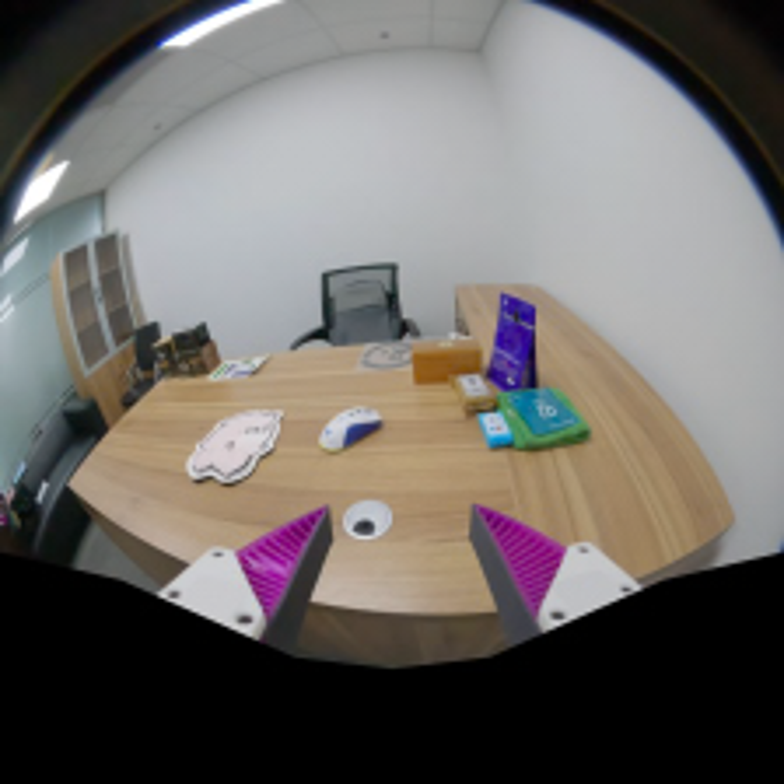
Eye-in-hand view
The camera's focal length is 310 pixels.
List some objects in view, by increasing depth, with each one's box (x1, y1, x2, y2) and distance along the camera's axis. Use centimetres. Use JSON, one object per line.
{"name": "green package", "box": [497, 388, 592, 452], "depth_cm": 45.4}
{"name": "small blue box", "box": [480, 413, 514, 448], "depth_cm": 49.8}
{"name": "white and blue computer mouse", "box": [318, 406, 382, 452], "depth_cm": 56.4}
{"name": "small yellow package", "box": [452, 374, 497, 413], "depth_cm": 57.4}
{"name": "purple snack bag", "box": [486, 294, 539, 392], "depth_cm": 59.4}
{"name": "brown cardboard box", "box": [413, 340, 483, 385], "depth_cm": 66.9}
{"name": "brown cardboard box", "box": [172, 340, 220, 374], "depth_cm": 92.0}
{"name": "black office chair", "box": [290, 262, 420, 350], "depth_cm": 152.6}
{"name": "black office chair", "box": [122, 322, 161, 410], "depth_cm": 229.6}

